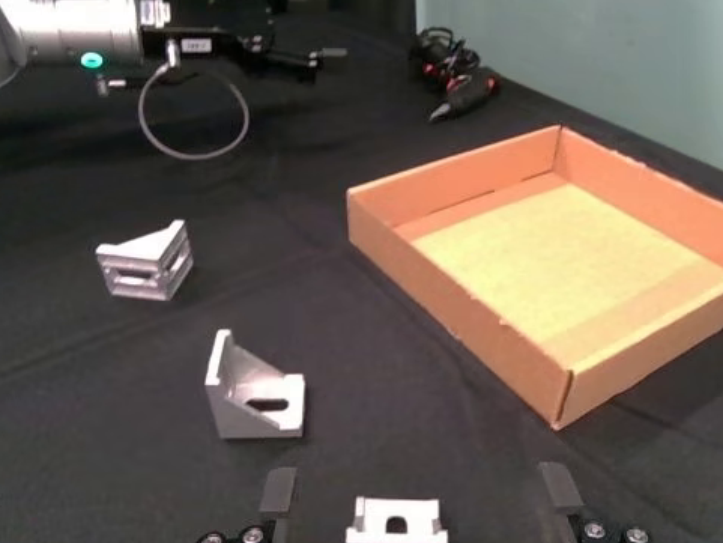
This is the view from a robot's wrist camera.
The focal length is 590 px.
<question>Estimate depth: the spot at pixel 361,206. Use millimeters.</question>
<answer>roughly 386 millimeters</answer>
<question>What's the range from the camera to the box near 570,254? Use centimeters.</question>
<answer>roughly 40.5 centimeters</answer>
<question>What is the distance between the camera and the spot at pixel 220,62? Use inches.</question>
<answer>roughly 17.8 inches</answer>
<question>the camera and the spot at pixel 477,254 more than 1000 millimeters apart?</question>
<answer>nope</answer>
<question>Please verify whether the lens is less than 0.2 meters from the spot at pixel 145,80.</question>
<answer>nope</answer>
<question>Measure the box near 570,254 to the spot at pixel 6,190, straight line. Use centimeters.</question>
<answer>roughly 43.7 centimeters</answer>
